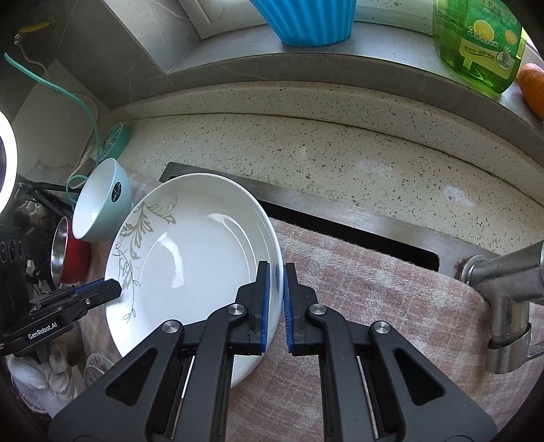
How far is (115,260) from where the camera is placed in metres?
0.165

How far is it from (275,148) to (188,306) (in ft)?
0.610

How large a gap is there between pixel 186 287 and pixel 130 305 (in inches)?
2.73

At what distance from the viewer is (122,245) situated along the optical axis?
173 millimetres

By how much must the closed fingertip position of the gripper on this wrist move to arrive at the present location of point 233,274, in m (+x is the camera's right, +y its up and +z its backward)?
(-0.031, -0.009, -0.024)

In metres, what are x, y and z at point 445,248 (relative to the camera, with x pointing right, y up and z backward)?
(0.155, -0.030, -0.139)

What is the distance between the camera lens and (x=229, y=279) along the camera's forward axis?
153 mm

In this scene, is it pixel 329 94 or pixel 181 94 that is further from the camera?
pixel 181 94

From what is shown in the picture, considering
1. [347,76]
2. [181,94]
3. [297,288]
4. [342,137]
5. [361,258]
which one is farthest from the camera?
[181,94]

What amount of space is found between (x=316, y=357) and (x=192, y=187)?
17.1 cm

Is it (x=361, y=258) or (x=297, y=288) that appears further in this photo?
(x=361, y=258)

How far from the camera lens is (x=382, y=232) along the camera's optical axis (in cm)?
16.4

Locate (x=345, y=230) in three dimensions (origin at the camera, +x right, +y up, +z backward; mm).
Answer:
(63, -13, -175)

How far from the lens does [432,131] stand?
0.502 feet

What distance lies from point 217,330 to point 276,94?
0.231 meters

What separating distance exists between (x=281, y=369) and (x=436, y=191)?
0.209 meters

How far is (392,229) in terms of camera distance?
0.532 ft

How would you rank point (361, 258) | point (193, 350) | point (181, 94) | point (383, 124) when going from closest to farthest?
point (193, 350) → point (361, 258) → point (383, 124) → point (181, 94)

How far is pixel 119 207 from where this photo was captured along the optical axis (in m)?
0.187

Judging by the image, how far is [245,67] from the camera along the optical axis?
199 mm

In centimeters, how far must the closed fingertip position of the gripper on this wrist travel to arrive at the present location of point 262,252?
1.8

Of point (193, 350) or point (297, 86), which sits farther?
point (297, 86)

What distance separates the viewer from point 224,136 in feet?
0.867

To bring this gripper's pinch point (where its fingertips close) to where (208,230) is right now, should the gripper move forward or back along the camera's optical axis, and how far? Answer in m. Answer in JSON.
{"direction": "forward", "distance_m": 0.044}

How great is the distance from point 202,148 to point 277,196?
5.57 inches

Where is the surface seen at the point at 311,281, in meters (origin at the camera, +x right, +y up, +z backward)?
(0.027, -0.047, -0.143)

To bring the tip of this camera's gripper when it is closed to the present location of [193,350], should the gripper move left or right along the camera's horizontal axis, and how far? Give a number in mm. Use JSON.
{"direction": "left", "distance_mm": 31}
